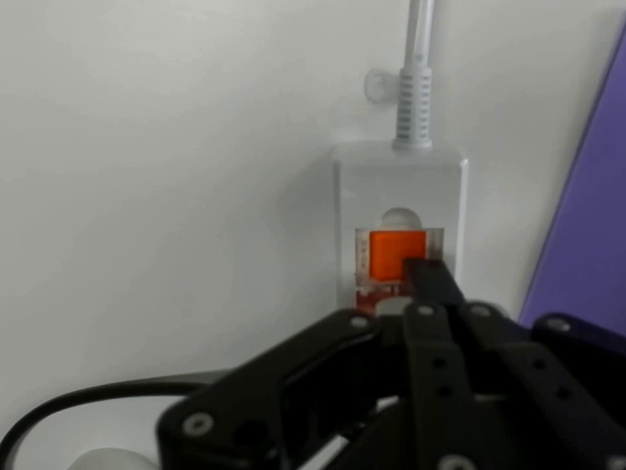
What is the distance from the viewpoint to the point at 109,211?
0.748ft

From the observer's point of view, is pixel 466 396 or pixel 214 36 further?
pixel 214 36

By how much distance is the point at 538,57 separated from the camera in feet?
0.617

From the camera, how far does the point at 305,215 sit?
0.220 meters

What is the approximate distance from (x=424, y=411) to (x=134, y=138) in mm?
181

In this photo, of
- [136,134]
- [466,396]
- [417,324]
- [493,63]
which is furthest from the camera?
[136,134]

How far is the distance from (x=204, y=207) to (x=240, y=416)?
0.481 feet

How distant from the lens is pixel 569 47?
0.186 m

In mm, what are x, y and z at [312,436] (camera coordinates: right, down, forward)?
(0, 45, 108)

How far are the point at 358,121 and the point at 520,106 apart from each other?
0.222ft

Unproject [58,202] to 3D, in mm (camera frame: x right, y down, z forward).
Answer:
(-117, -15, 229)

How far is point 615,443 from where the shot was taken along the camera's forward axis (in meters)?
0.071

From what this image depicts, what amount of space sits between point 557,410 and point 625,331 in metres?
0.182

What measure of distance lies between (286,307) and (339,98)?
10.3 centimetres

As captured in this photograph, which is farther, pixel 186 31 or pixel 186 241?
pixel 186 241

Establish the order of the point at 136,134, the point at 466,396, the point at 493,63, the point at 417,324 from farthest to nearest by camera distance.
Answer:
1. the point at 136,134
2. the point at 493,63
3. the point at 417,324
4. the point at 466,396

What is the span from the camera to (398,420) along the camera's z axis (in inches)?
3.48

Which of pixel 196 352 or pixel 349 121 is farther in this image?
pixel 196 352

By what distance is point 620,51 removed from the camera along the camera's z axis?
0.184 meters

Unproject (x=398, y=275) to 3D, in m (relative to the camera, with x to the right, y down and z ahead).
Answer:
(0.034, 0.016, 0.185)

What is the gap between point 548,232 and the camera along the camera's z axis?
0.213 metres

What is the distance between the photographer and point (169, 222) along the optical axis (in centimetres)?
22.7

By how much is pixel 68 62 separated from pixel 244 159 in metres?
0.082
